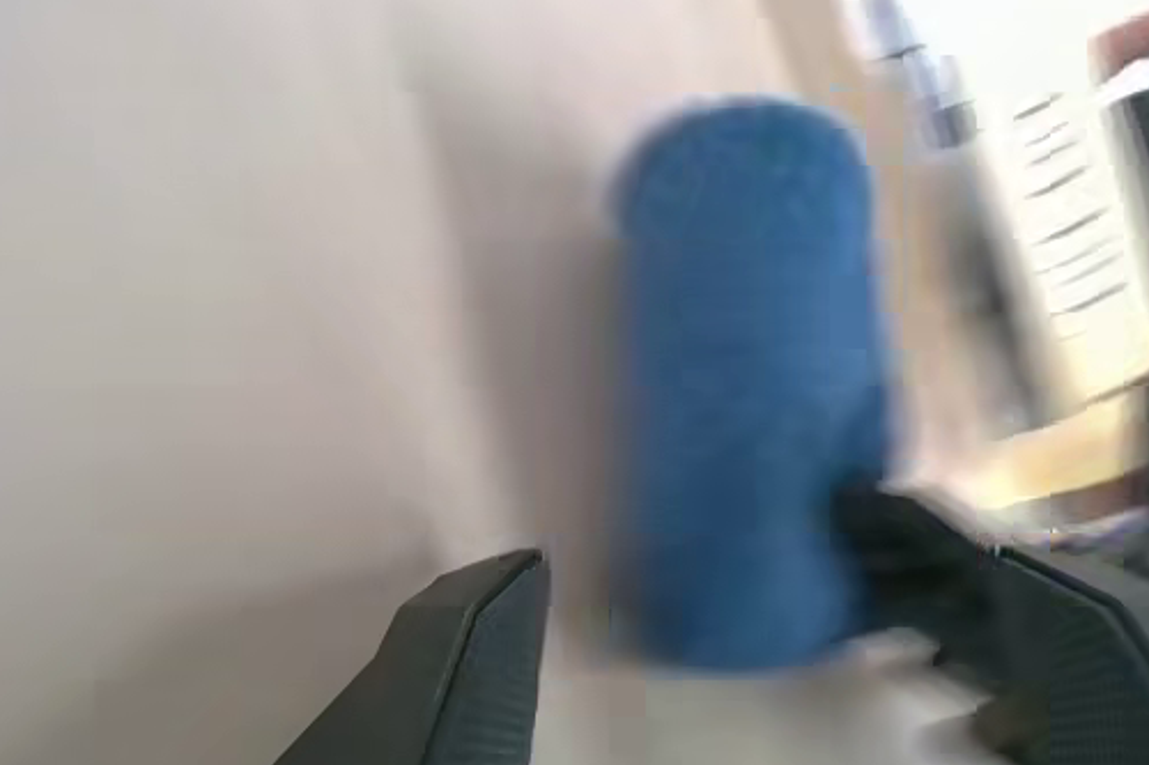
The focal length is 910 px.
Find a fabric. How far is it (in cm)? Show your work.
Pixel: (757, 357)
Endpoints: (748, 102), (759, 667)
Apparent size = √((759 − 748)² + (667 − 102)²) = 565 px
True size ≈ 8.8 cm
Depth = focal length × true size ÷ apparent size = 910 × 8.8 ÷ 565 = 14.2 cm
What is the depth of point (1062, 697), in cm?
8.2
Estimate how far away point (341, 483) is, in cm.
9.4
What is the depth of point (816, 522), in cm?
15.1
